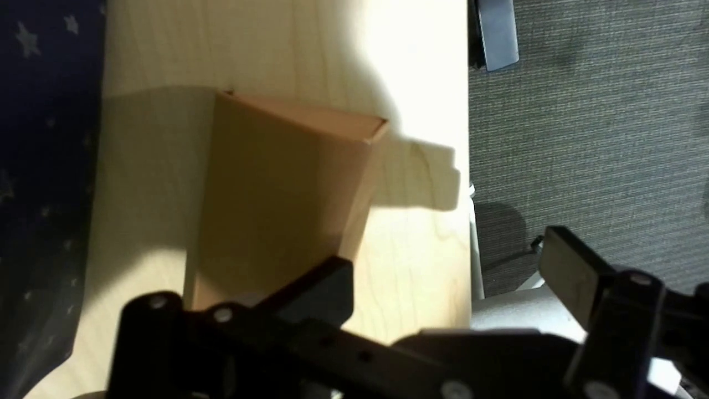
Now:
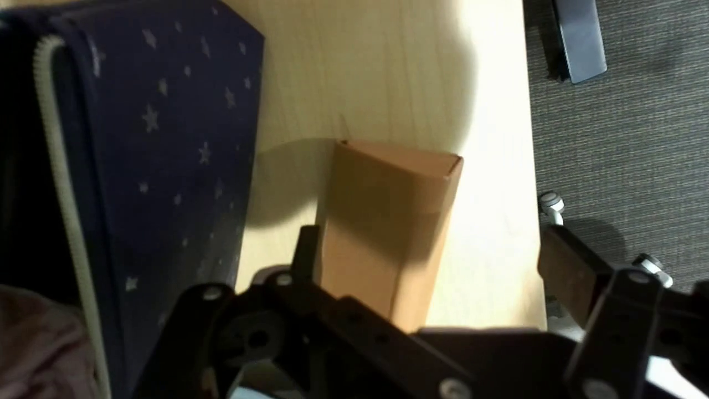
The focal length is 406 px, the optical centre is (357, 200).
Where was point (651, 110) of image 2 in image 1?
[554, 102]
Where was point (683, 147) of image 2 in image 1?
[578, 138]
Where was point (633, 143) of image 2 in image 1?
[537, 132]
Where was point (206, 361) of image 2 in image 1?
on the gripper
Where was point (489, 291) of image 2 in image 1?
[414, 301]
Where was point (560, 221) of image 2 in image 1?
[472, 206]
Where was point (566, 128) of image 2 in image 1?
[480, 115]
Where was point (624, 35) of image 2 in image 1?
[534, 27]
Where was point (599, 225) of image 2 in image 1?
[505, 209]
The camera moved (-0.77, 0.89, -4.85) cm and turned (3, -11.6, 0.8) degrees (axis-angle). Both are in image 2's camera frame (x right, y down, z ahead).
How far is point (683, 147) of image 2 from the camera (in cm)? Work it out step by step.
In image 1: (578, 138)
Lens distortion: small
Without the rotation = (578, 138) rotated by (-3, 11.6, -0.8) degrees = (696, 148)
Parallax in x = 696 - 683 = 13 px
Pixels from centre = 696 - 357 = 339 px
Depth = (focal length * move right - pixels from centre * move ahead) / parallax = (406 * (-0.77) - 339 * (-4.85)) / 13 = (-312.62 - (-1644.15)) / 13 = 1331.53 / 13 = 102.4 cm
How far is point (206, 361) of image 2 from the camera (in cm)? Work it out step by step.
In image 1: it moves with the camera, so can't triangulate
Estimated depth: about 8.5 cm
